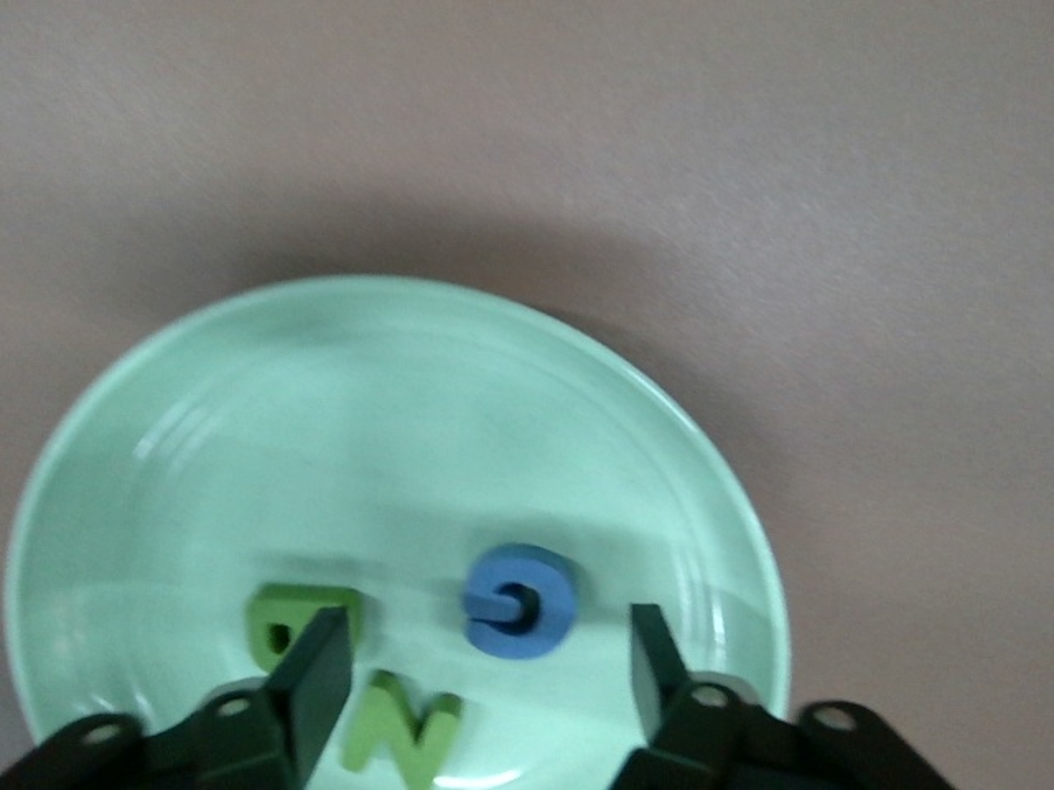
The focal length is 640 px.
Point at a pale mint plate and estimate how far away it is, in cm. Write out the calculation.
Pixel: (414, 410)
Edges: (12, 534), (763, 534)
Span in the image = 763 - 12 = 751 px
True span ≈ 18.1 cm
Distance from the camera = focal length · true span / span in the image = 640 · 18.1 / 751 = 15.4 cm
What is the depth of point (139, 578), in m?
0.176
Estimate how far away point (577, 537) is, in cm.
17.2
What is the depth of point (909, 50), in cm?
14.8
